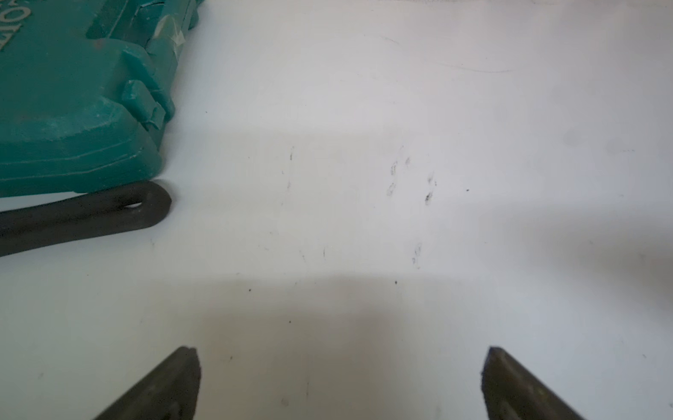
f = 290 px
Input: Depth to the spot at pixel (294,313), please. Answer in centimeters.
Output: 14.9cm.
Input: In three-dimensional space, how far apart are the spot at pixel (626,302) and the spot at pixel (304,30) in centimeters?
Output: 30.9cm.
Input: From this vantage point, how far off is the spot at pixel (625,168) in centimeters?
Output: 19.8cm.
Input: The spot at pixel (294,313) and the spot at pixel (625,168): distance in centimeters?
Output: 24.5cm.
